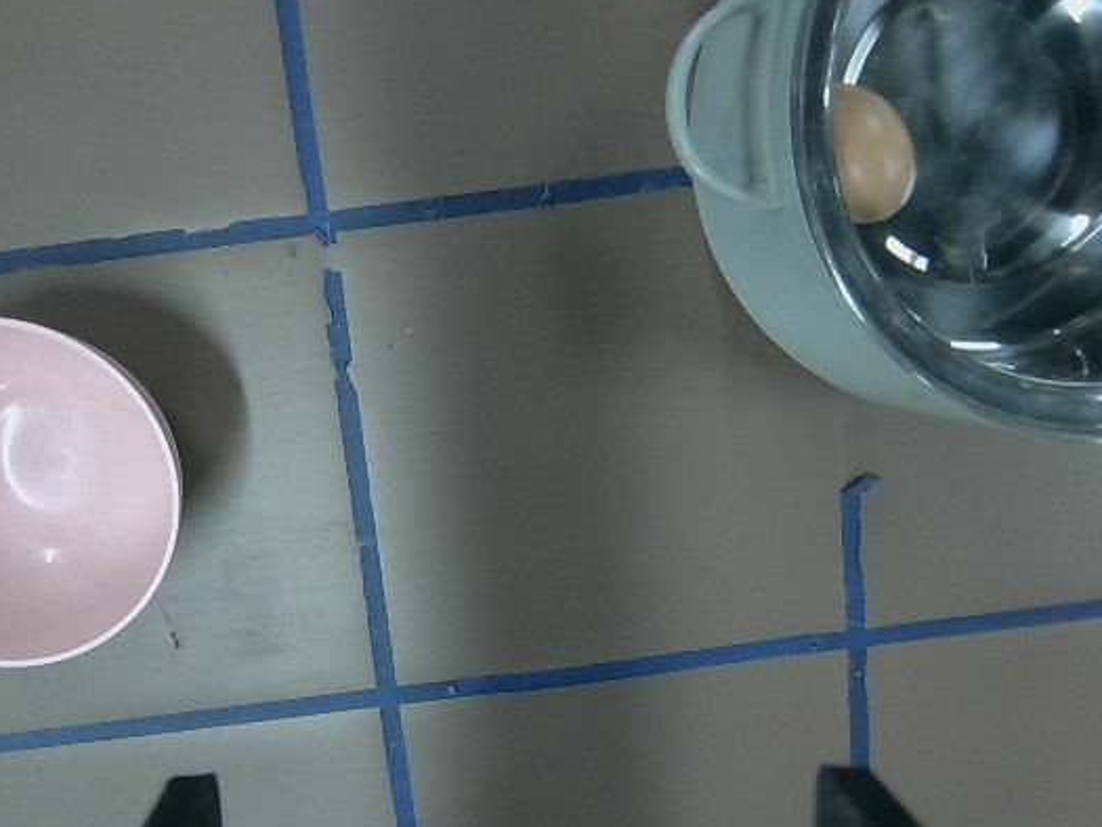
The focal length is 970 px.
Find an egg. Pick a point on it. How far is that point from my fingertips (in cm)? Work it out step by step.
Where the fingertips would meet: pixel (511, 797), depth ≈ 16.0 cm
Egg: pixel (872, 139), depth ≈ 37.1 cm
Forward = object depth - fingertip depth = 37.1 - 16.0 = 21.1 cm
Right of the fingertips ≈ 15.4 cm
Down from the fingertips ≈ -17.5 cm
Distance = sqrt(forward^2 + right^2 + down^2) = sqrt(21.1^2 + 15.4^2 + (-17.5)^2) = 31.4 cm
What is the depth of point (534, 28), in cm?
43.4
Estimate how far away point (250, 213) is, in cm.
44.9
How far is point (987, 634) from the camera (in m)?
0.49
